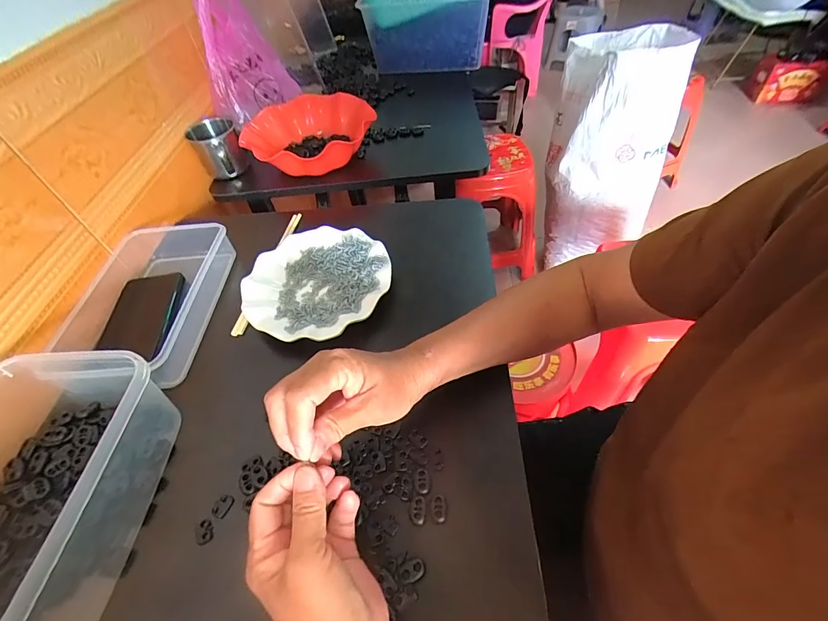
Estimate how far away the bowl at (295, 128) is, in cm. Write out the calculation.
Edge pixels: (239, 137), (365, 133)
Actual size ≈ 22.4 cm
Apparent size = √((365 − 239)² + (137 − 133)²) = 126 px
Focal length ≈ 390 px
Depth = focal length × actual size ÷ apparent size = 390 × 22.4 ÷ 126 = 69.3 cm
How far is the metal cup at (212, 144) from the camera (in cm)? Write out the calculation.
Edge pixels: (202, 118), (234, 178)
Actual size ≈ 11.9 cm
Apparent size = √((234 − 202)² + (178 − 118)²) = 68 px
Depth = focal length × actual size ÷ apparent size = 390 × 11.9 ÷ 68 = 68.2 cm
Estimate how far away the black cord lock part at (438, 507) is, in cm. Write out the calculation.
Edge pixels: (439, 494), (439, 523)
Actual size ≈ 2.4 cm
Apparent size = 523 − 494 = 29 px
Depth = focal length × actual size ÷ apparent size = 390 × 2.4 ÷ 29 = 32.3 cm
